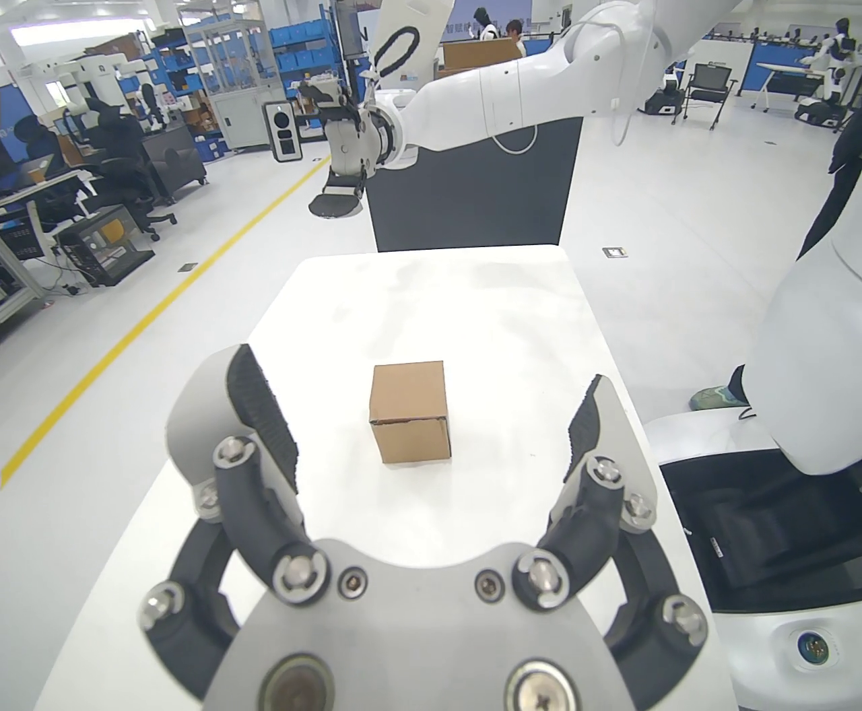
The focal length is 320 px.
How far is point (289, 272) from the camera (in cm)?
213.8
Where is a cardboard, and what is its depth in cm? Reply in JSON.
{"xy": [408, 413], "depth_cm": 32.4}
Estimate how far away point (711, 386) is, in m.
1.21
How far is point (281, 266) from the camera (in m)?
2.20
